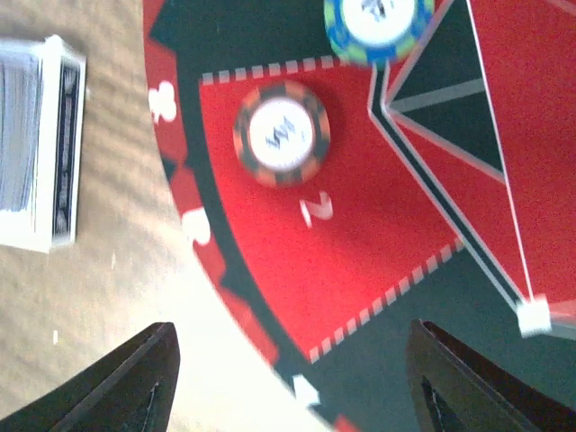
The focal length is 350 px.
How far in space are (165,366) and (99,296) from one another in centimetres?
11.4

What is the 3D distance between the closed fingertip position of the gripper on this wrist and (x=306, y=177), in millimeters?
70

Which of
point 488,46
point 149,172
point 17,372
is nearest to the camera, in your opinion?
point 488,46

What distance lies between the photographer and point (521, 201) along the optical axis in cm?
14.6

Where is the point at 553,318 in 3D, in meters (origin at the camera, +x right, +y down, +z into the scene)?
(0.115, 0.044, 0.150)

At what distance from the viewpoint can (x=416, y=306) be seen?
15.7cm

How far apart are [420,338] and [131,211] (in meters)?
0.14

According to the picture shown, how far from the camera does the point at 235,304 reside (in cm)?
16.9

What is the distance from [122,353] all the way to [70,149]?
130 mm

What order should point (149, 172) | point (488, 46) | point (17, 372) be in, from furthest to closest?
point (17, 372) → point (149, 172) → point (488, 46)

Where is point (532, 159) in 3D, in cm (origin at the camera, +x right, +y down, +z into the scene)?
(10.2, -2.3, 14.4)

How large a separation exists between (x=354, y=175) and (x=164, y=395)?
11.0 centimetres

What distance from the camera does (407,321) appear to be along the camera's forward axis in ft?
0.52

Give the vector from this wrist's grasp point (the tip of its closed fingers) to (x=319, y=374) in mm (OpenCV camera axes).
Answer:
(14, 41, 72)

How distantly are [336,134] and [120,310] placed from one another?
13.9 centimetres

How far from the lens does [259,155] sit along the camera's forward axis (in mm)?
145

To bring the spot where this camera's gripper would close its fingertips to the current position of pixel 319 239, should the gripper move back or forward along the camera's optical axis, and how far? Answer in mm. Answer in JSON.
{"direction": "forward", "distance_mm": 64}

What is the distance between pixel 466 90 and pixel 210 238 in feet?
0.42

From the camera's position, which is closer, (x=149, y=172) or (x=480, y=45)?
(x=480, y=45)

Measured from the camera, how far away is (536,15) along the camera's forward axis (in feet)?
0.45

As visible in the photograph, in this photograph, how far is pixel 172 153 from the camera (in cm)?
16.4

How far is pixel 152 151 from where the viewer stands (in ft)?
0.55

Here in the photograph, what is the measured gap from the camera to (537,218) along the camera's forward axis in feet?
0.48

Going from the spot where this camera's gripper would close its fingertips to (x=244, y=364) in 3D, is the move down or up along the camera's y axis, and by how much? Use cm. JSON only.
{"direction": "down", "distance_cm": 3.9}

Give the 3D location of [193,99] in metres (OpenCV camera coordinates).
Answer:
(-0.042, -0.053, 0.160)

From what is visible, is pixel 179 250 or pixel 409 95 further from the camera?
pixel 179 250

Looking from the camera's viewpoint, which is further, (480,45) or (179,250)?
(179,250)
